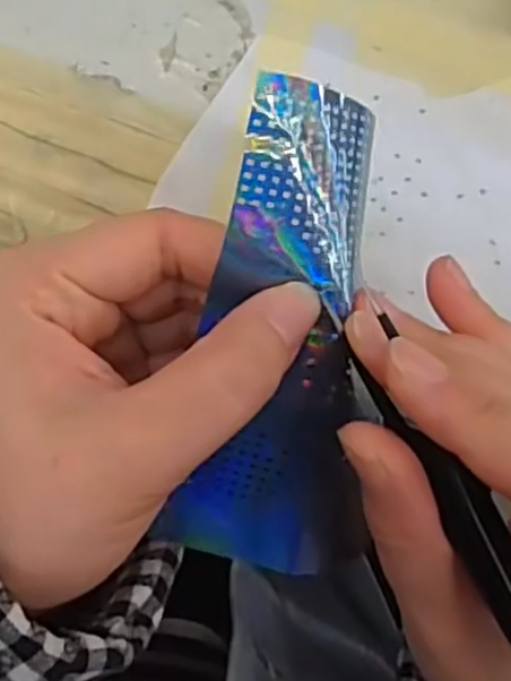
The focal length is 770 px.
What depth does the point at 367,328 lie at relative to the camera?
0.183 metres

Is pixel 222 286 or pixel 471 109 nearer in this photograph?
pixel 222 286

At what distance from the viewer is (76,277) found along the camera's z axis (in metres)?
0.179

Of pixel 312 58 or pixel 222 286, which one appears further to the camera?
pixel 312 58

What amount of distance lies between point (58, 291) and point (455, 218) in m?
0.140

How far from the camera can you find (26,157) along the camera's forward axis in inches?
8.74

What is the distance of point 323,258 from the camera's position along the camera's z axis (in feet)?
0.612

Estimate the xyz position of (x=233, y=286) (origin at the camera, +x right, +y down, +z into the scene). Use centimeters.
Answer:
(-0.6, -1.3, 18.4)

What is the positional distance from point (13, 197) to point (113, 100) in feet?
0.147

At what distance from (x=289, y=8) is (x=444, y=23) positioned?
5.2 cm

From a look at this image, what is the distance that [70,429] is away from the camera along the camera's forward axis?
0.169 m

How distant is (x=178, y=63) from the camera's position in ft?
0.775

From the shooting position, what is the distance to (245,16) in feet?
0.784

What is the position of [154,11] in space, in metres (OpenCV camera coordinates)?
(-0.032, -0.106, 0.234)

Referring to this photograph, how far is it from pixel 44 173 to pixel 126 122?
3.1 cm

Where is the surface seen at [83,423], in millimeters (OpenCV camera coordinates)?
(-38, 18, 169)

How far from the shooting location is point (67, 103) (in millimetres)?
227

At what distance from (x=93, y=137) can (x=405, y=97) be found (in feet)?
0.338

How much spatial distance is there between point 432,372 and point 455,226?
10.4 centimetres

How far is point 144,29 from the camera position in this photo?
0.234 meters
